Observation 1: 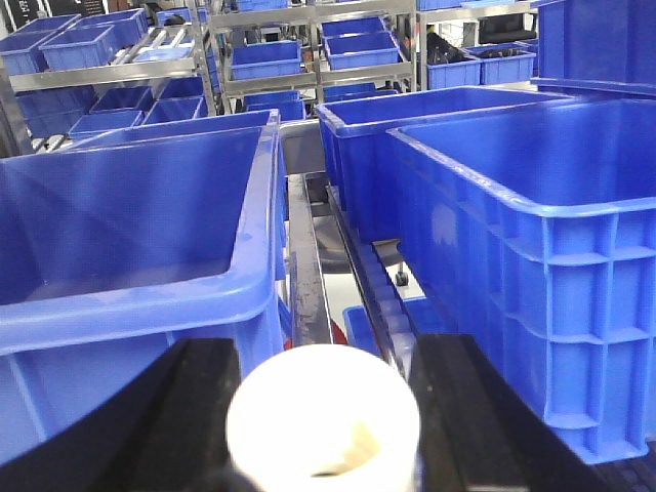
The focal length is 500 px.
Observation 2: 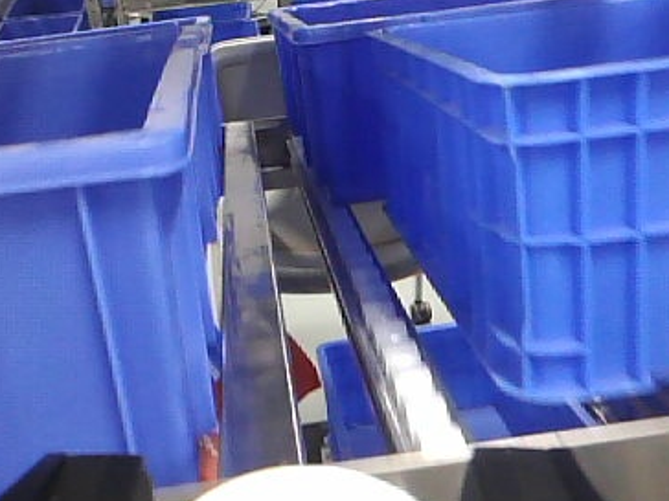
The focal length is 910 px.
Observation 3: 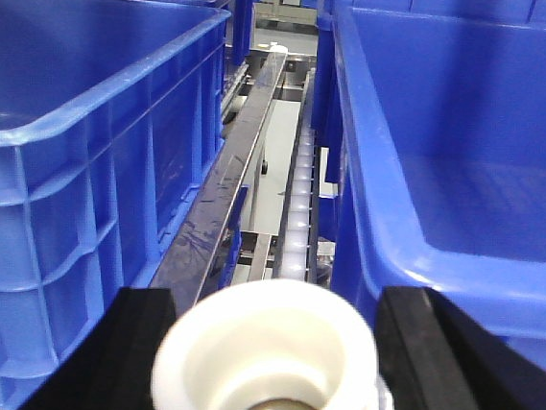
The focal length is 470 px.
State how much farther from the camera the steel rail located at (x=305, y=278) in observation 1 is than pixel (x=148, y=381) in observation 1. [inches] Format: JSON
{"result_in": 18.6}
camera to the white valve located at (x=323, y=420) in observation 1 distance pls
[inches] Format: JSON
{"result_in": 3.8}
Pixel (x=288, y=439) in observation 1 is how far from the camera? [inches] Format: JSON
{"result_in": 3.7}
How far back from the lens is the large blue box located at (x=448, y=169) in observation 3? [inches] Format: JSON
{"result_in": 22.8}
